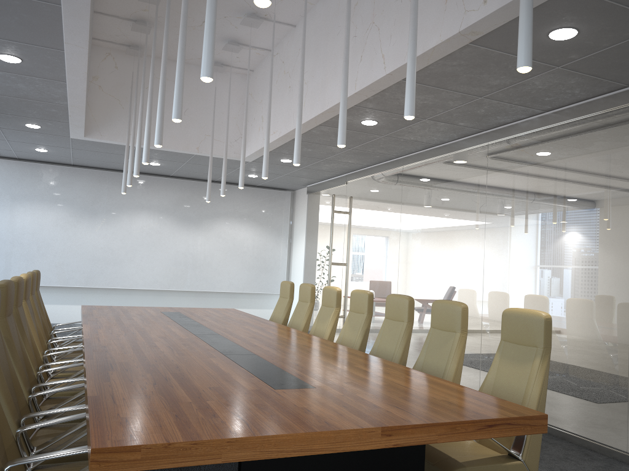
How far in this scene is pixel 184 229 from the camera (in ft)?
39.8

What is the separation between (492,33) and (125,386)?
3.62m

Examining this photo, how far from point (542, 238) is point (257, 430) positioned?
4685 mm

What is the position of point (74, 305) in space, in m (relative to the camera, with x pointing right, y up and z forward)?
(-5.03, -1.47, 11.38)

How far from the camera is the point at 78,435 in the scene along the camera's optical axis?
10.1 ft

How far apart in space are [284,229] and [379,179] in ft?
13.6

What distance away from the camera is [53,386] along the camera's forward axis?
466cm

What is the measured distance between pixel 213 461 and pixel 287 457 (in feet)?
1.07

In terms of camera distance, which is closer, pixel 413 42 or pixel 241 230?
pixel 413 42

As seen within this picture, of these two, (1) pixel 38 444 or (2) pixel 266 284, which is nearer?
(1) pixel 38 444

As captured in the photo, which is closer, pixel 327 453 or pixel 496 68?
pixel 327 453

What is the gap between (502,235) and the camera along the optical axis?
6631 mm

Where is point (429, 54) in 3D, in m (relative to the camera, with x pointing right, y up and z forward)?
(0.98, 1.54, 4.63)

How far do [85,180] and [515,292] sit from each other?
8900mm

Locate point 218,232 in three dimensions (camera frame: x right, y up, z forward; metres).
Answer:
(-2.20, 0.08, 12.45)

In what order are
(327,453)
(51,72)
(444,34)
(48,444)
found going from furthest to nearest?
(51,72) → (444,34) → (48,444) → (327,453)

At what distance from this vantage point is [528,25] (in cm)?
262

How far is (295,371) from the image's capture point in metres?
3.77

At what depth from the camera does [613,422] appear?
16.8ft

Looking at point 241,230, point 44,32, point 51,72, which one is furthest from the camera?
point 241,230

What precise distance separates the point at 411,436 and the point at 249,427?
0.79 meters

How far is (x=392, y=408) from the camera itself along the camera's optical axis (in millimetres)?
2894

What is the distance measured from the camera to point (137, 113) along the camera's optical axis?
29.3ft
